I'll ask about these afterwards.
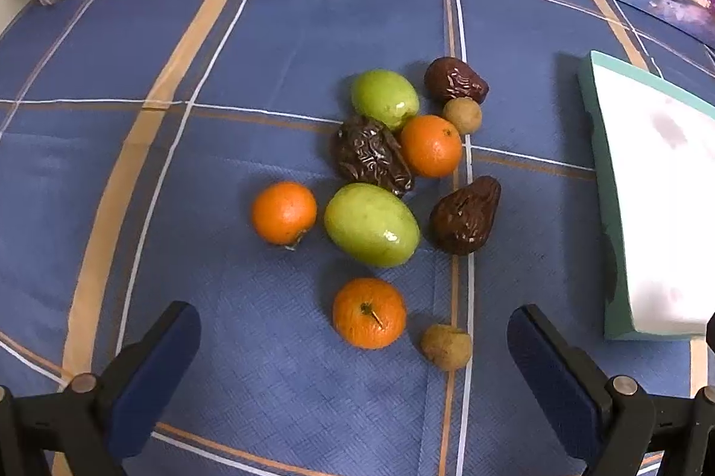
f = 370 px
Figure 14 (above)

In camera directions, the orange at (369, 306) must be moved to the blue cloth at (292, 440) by 39 mm to the left, 74 mm down and 9 mm back.
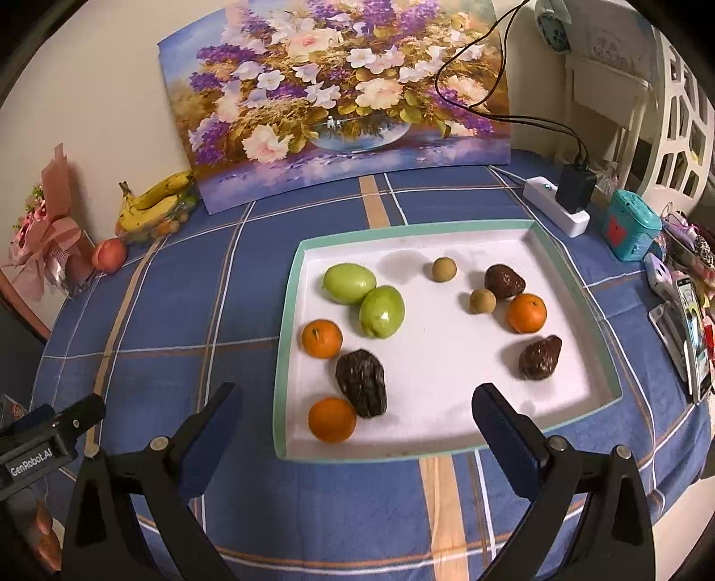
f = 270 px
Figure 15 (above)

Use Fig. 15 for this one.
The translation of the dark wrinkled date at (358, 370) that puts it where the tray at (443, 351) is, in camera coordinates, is 74 mm to the right, 8 mm up and 28 mm forward.
